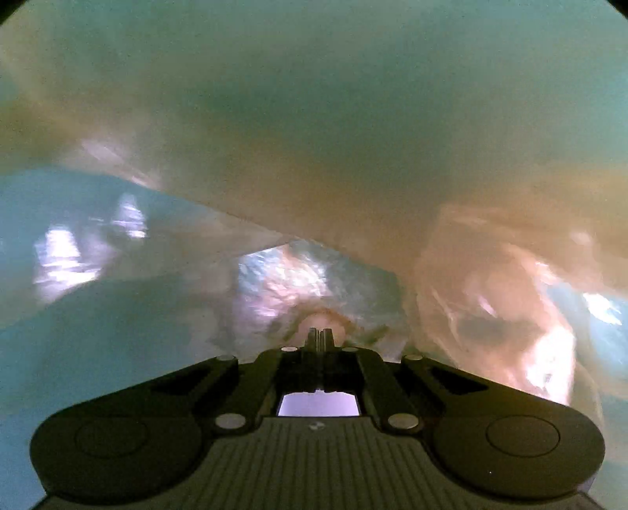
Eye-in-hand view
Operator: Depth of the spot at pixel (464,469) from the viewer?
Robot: Roughly 4.2 cm.
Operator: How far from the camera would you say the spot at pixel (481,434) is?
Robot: Roughly 5.1 cm.
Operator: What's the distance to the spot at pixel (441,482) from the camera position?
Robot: Roughly 4.0 cm.
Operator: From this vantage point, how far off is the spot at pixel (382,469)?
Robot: Roughly 4.5 cm.
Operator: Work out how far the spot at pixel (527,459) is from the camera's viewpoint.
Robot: Roughly 3.9 cm.
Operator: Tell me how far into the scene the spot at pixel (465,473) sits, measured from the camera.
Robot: Roughly 4.1 cm.
